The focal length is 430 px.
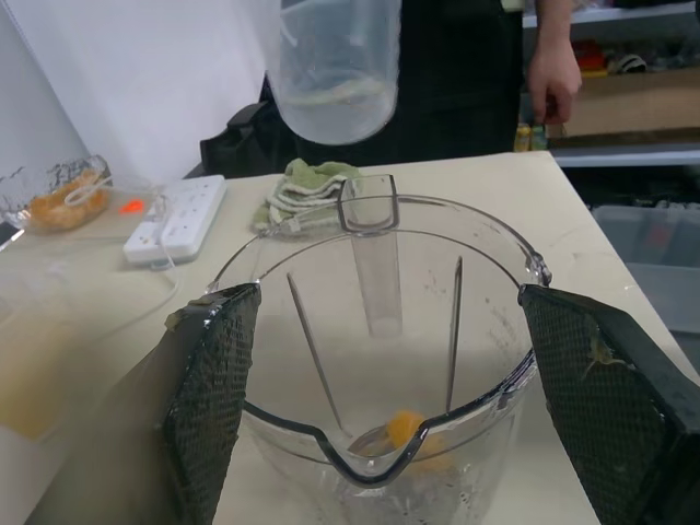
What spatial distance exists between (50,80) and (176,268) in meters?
0.660

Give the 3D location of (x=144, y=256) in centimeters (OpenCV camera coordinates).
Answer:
(-24.9, -0.7, 51.0)

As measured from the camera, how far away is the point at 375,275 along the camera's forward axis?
0.769 feet

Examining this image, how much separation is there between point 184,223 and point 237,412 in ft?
1.644

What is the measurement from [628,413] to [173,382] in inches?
2.63

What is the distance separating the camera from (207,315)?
0.249 feet

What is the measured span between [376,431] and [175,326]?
0.778ft

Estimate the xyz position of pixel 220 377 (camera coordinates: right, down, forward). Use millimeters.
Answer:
(-23, 20, 75)

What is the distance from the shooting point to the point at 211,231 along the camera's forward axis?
568mm

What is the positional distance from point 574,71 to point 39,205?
846 mm

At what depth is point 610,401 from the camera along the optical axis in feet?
0.224

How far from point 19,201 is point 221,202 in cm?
29.5

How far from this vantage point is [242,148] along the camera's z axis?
106.0cm

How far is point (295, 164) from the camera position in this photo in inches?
24.44

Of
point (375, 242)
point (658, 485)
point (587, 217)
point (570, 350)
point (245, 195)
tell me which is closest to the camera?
point (658, 485)

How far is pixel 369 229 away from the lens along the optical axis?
223mm

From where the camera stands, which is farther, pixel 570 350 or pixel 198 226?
pixel 198 226

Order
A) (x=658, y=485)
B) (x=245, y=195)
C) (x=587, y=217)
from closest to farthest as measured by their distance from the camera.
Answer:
(x=658, y=485)
(x=587, y=217)
(x=245, y=195)

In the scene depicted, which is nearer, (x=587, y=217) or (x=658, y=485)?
(x=658, y=485)

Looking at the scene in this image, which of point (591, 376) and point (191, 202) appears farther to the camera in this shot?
point (191, 202)

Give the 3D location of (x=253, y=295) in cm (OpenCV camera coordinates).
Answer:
(-2.4, 0.8, 10.2)

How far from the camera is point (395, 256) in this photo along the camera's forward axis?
0.228m

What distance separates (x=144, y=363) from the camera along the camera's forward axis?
2.61 inches
